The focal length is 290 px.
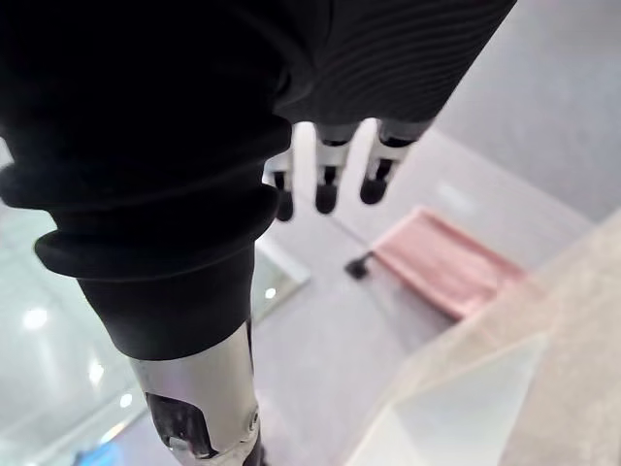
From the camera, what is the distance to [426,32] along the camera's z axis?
0.225 feet

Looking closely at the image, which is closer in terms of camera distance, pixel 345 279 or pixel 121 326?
pixel 121 326

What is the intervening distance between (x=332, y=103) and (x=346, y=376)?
25.54 inches

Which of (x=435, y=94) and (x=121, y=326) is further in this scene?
(x=435, y=94)

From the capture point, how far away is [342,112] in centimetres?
9.5

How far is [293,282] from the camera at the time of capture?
76.3cm

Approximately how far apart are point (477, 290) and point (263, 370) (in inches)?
23.23

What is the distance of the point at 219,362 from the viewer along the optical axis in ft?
0.261

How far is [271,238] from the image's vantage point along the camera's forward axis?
2.781 ft

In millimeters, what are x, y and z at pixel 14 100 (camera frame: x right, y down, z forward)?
(-43, -21, 43)

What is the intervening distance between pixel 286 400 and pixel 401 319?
35.0cm

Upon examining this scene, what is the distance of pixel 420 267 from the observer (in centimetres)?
79.7

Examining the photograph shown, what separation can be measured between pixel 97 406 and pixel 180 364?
615 millimetres

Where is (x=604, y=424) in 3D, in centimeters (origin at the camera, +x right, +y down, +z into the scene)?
(18.5, 11.1, 17.4)

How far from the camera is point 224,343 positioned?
7.8 cm

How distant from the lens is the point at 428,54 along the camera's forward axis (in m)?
0.076

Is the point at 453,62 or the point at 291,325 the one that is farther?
the point at 291,325

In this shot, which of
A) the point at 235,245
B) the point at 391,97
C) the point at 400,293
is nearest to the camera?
the point at 235,245

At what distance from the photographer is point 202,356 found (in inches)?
2.98

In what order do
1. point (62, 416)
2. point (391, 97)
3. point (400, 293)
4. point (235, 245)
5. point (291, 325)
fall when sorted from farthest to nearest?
point (400, 293)
point (291, 325)
point (62, 416)
point (391, 97)
point (235, 245)

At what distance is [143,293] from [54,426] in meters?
0.648

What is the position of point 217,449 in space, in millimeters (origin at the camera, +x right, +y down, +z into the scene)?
(-25, 61, 87)
